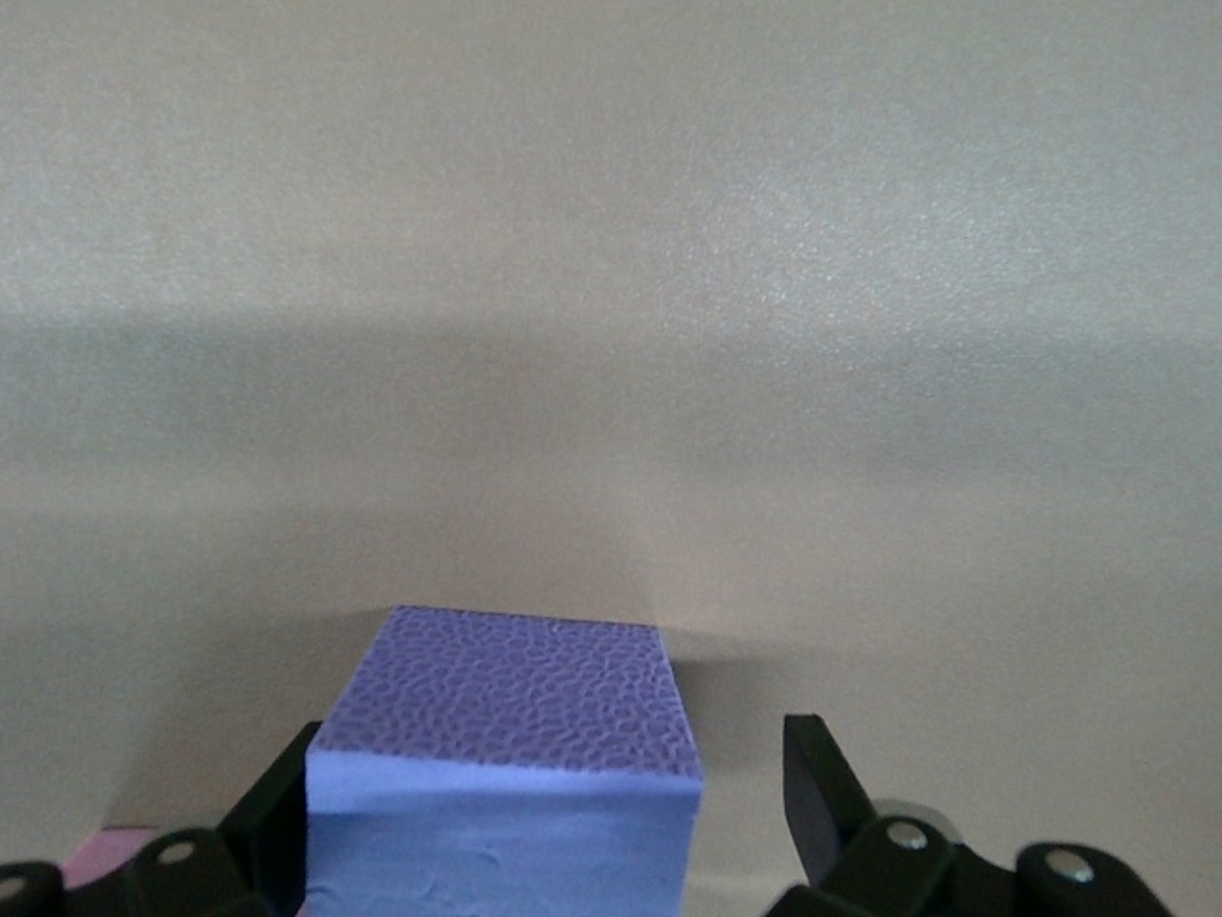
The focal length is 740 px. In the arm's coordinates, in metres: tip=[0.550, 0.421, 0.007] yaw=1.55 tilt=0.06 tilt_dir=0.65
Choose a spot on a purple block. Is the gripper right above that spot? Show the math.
Purple block: pixel (508, 765)
Spot straight below the gripper: (566, 730)
Offset right in the image ≈ -0.007 m
Offset up in the image ≈ 0.021 m (as if seen from straight overhead; perspective puts the point's pixel below the landing spot)
Image right, in the arm's axes = (cos(yaw), sin(yaw)) = (cos(1.55), sin(1.55)) = (0.021, 1.000)
Image up, in the arm's axes = (-sin(yaw), cos(yaw)) = (-1.000, 0.021)
Move = offset right × image right + offset up × image up = -0.007 × (0.021, 1.000) + 0.021 × (-1.000, 0.021) = (-0.021, -0.007) m
Target = tip + move = (0.550, 0.421) + (-0.021, -0.007) = (0.529, 0.414) m
Distance to move = √((-0.021)² + (-0.007)²) = 0.022 m
Lined up (within 0.02 m)? 0.022 ≥ 0.02, so no
